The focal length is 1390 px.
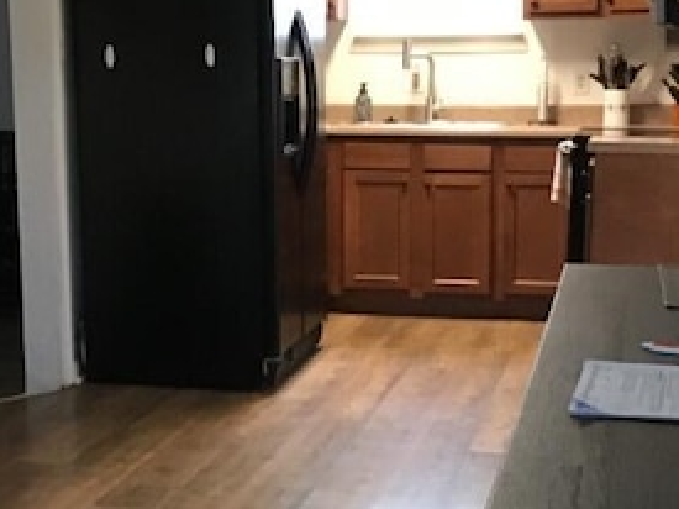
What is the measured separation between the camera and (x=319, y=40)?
5.59 meters

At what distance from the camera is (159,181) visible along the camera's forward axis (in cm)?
499

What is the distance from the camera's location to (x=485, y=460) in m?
4.15

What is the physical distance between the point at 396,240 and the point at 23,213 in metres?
1.99

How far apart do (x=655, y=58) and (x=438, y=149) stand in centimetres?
117

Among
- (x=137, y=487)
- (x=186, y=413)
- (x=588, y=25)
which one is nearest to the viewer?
(x=137, y=487)

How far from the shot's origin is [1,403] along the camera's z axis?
487cm

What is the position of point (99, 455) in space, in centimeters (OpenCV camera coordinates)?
(-73, 61, 420)

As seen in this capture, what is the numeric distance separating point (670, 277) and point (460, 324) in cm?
421

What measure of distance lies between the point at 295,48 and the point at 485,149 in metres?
1.41

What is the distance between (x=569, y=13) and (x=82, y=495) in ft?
12.1

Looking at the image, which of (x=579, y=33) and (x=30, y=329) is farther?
(x=579, y=33)

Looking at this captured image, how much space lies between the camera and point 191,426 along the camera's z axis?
4.55 m

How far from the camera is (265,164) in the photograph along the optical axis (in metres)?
4.90

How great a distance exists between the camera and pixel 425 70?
22.8 feet

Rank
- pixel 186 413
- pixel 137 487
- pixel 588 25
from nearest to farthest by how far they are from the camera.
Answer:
pixel 137 487
pixel 186 413
pixel 588 25

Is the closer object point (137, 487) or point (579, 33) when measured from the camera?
point (137, 487)

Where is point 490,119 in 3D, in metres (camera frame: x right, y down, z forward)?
(0.74, -0.66, 6.88)

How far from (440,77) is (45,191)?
101 inches

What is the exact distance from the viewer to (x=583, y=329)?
1738 millimetres

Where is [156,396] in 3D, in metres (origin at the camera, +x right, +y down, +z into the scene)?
(-0.66, 0.51, 4.95)

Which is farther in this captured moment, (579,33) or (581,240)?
(579,33)

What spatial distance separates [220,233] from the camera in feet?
16.3
